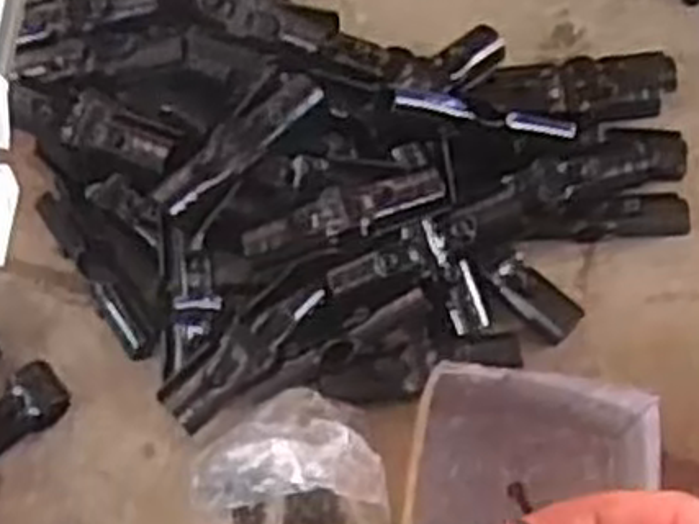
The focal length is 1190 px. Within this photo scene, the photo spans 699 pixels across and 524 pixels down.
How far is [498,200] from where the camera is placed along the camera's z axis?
30.98 inches

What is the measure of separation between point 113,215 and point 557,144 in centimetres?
30.6

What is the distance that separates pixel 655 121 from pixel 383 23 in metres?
0.216

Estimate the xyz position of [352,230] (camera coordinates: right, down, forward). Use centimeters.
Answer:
(0.2, -2.0, 76.2)

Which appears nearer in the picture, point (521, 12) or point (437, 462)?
point (437, 462)

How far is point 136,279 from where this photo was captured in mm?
790

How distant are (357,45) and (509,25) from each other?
127 millimetres

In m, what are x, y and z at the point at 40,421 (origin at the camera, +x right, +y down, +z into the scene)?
(-0.197, 0.102, 0.746)

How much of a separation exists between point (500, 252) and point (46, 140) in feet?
1.058

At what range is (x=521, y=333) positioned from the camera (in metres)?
0.789

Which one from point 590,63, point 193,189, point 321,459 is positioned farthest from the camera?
point 590,63

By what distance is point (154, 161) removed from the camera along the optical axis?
0.800 m

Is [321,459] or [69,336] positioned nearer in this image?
[321,459]

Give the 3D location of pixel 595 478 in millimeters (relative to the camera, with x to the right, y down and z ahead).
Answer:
(156, 139, 769)

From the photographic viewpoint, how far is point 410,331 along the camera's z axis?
77.9cm

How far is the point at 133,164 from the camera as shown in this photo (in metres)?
0.820

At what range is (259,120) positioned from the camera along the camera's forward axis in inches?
30.81

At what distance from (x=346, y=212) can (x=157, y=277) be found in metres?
0.135

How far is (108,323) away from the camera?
0.790 m

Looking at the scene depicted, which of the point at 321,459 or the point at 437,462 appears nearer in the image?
the point at 321,459

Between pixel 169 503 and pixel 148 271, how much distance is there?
0.155m

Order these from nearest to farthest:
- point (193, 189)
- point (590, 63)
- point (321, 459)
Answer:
point (321, 459) → point (193, 189) → point (590, 63)

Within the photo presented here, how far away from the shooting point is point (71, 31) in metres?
0.875
